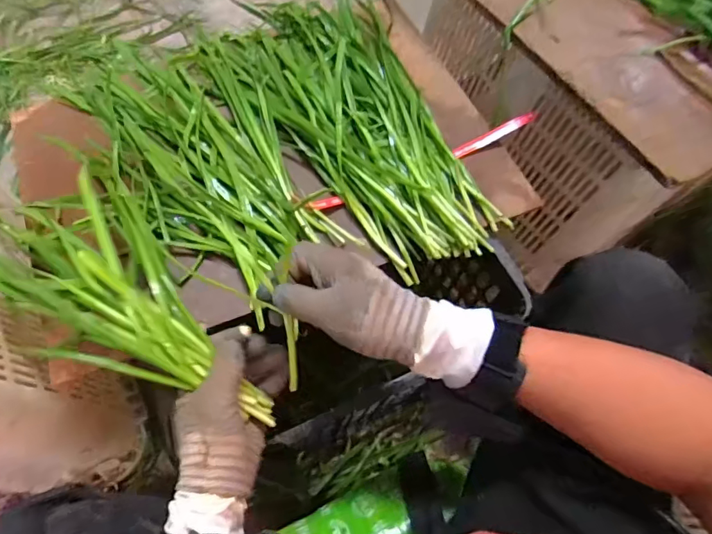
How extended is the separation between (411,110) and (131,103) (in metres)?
0.342

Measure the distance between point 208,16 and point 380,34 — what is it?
2.025 ft

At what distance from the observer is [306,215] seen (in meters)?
0.508

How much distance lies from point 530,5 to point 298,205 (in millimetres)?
342

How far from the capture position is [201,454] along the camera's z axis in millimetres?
355

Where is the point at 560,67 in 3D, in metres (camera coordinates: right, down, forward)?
(0.209, -0.209, 0.543)

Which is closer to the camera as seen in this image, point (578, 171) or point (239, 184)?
point (239, 184)

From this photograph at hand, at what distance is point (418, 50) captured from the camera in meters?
0.660

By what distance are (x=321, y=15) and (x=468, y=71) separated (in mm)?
230

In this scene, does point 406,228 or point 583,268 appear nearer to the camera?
point 583,268

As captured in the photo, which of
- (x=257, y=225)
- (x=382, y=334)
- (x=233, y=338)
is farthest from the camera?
(x=257, y=225)

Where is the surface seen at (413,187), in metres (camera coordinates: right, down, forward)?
(0.056, -0.084, 0.524)

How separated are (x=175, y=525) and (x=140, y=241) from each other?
0.761 feet

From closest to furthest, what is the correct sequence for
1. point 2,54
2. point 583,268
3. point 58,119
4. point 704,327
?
point 583,268, point 58,119, point 704,327, point 2,54

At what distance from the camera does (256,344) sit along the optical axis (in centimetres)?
41.4

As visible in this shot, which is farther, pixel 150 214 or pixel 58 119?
pixel 58 119

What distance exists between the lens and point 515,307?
1.780ft

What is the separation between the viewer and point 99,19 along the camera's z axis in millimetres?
1058

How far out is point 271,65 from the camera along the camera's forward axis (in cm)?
59.9

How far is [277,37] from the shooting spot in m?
0.627

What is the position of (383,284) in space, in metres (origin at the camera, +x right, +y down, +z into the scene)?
(0.018, 0.013, 0.361)

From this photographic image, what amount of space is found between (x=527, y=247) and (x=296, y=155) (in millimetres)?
417

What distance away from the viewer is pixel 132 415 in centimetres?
66.8
